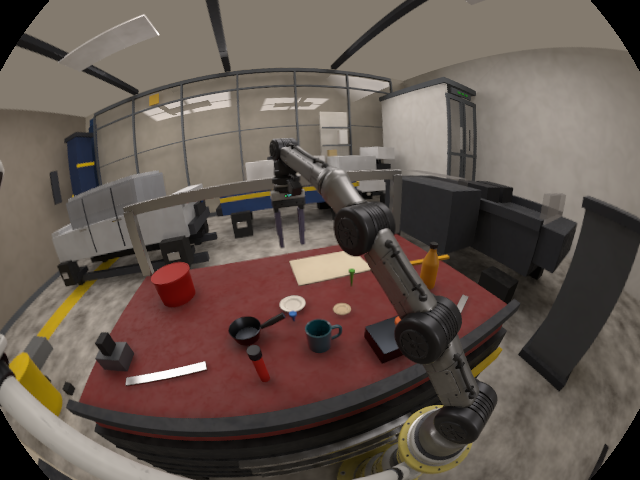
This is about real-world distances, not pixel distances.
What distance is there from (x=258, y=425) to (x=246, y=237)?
12.502 feet

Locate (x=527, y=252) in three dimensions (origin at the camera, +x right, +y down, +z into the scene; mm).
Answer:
(1862, 112, 1323)

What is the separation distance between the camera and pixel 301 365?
21.45 inches

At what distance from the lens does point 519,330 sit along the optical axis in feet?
4.29

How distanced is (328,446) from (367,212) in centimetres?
70.8

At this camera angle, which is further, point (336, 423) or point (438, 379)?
point (336, 423)

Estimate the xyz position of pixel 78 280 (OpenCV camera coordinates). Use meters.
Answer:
(-4.071, 0.683, 1.979)

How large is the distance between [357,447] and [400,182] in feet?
4.66

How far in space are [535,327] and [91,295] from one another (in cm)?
577.6

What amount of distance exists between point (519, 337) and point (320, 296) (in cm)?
196.1

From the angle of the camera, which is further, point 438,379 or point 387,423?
point 387,423

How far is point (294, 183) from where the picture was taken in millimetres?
442

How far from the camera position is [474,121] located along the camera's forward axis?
3683mm

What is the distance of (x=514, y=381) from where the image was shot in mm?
897

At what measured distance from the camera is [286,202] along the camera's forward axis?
516mm

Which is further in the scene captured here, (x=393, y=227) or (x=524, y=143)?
(x=524, y=143)

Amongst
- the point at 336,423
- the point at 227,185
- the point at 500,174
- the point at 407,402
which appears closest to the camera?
the point at 336,423

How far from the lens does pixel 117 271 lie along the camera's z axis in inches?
93.41

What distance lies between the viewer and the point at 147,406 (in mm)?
340

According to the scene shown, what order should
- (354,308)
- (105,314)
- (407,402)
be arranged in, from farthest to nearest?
1. (105,314)
2. (354,308)
3. (407,402)

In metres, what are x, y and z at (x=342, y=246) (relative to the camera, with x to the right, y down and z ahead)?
(0.035, 0.010, 0.340)

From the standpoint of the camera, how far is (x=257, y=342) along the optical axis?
627mm

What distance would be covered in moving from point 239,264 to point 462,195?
1871 mm
